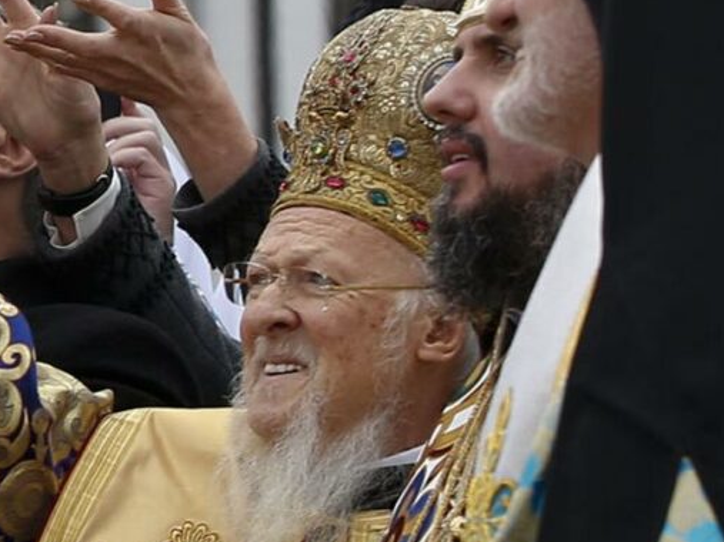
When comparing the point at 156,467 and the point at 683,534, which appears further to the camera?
the point at 156,467

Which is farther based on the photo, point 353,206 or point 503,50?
point 353,206

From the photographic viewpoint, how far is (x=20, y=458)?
8.53 metres

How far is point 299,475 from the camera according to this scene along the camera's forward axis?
8163mm

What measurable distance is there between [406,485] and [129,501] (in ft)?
2.00

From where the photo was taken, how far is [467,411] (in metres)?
7.56

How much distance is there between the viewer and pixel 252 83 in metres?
30.1

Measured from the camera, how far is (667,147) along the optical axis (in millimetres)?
5709

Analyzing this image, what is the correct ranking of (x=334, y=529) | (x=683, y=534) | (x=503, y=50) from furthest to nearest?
(x=334, y=529), (x=503, y=50), (x=683, y=534)

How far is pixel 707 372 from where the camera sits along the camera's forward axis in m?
5.60

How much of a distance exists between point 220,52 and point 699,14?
24.8 m

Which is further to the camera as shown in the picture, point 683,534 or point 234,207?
point 234,207

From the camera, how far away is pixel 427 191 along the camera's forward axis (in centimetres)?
836

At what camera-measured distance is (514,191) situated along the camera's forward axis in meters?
6.91

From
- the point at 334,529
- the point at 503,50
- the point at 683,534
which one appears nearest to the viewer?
the point at 683,534

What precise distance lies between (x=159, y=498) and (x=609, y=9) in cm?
281

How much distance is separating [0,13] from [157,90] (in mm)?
671

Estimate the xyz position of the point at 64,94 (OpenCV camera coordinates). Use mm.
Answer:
(-455, -270, 9101)

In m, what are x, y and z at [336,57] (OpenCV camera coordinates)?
(-0.04, -0.31, 8.55)

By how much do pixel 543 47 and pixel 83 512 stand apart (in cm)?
209

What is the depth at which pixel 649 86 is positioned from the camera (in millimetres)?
5733

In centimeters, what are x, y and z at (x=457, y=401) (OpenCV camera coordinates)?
(13, 17, 782)

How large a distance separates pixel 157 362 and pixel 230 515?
92cm
